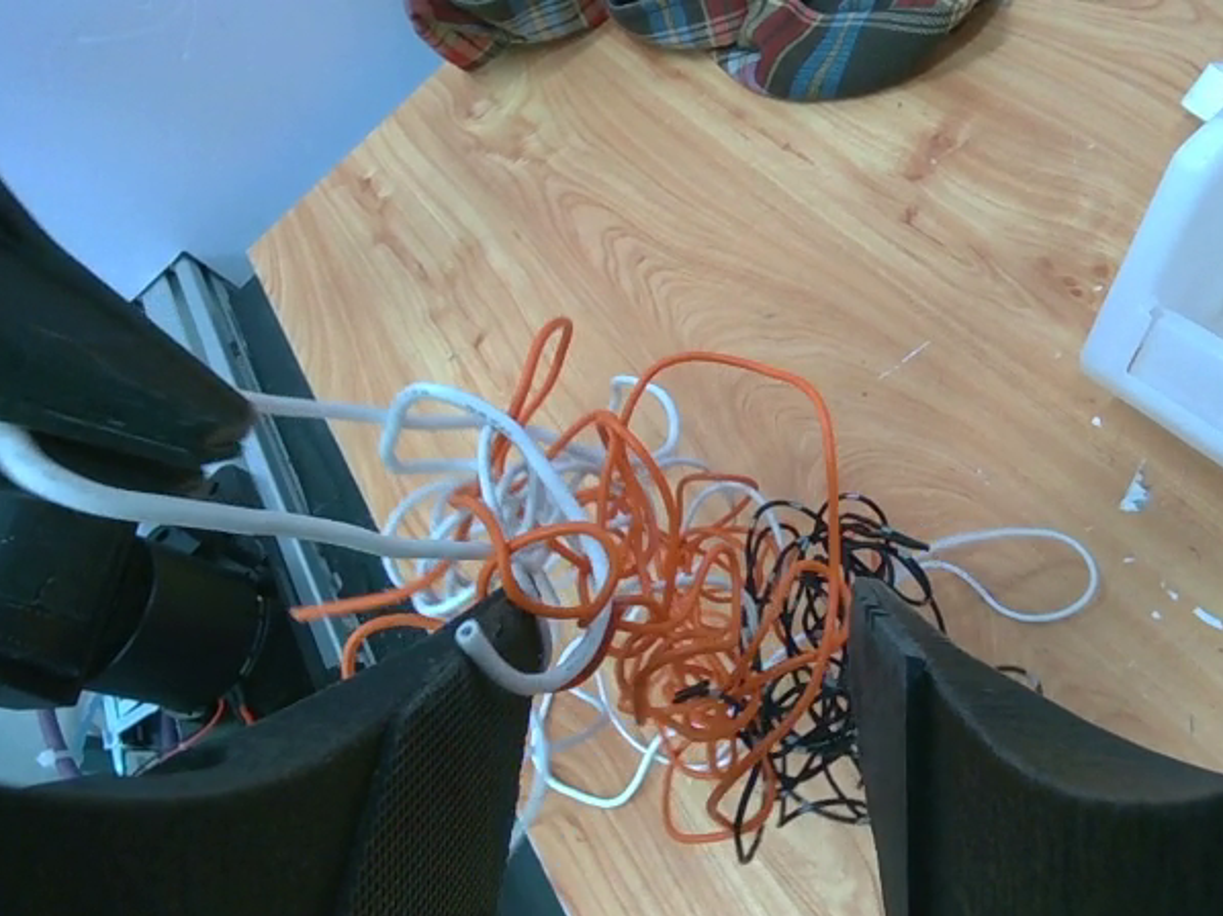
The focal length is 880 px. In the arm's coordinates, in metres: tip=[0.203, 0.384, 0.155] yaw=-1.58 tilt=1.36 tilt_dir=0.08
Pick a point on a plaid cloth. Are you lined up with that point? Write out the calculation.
Plaid cloth: at (827, 50)
Spot straight below the gripper: (895, 751)
Error right in the image ≈ 0.001 m
Error up in the image ≈ 0.293 m
Image right, in the arm's axes = (cos(yaw), sin(yaw)) = (cos(-1.58), sin(-1.58)) = (-0.009, -1.000)
Image up, in the arm's axes = (-sin(yaw), cos(yaw)) = (1.000, -0.009)
Move = error right · image right + error up · image up = 0.001 · (-0.009, -1.000) + 0.293 · (1.000, -0.009) = (0.293, -0.004) m
New position = tip + move = (0.203, 0.384) + (0.293, -0.004) = (0.496, 0.380) m
Length of the move = √(0.293² + (-0.004)²) = 0.293 m
Lined up (within 0.02 m)? 0.293 ≥ 0.02, so no
